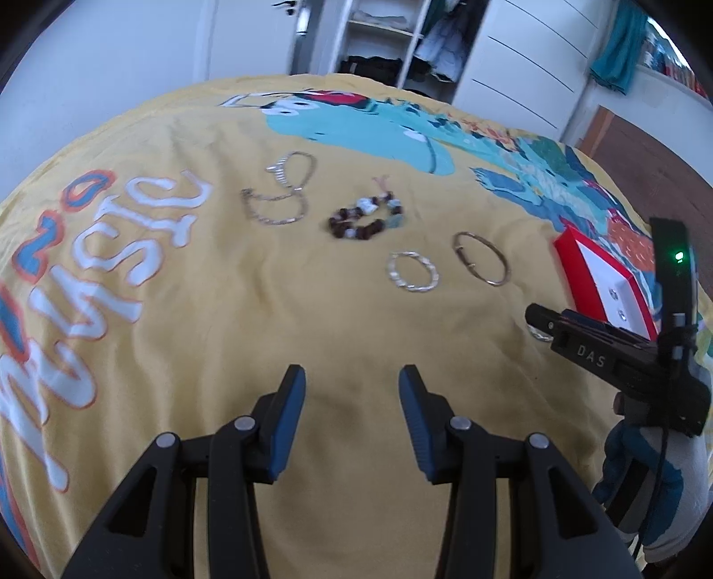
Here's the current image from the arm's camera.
Which sits in front relative to the camera, the spot at pixel (496, 187) or the spot at pixel (251, 478)?

Pretty sure it's the spot at pixel (251, 478).

distance from camera to the spot at pixel (216, 95)?

Roughly 18.4 inches.

What's the distance from my viewpoint to the spot at pixel (369, 470)?

The spot at pixel (369, 470) sits about 4.5 inches away.

Quick one: depth of the spot at pixel (297, 151)?

11.5 inches, roughly.

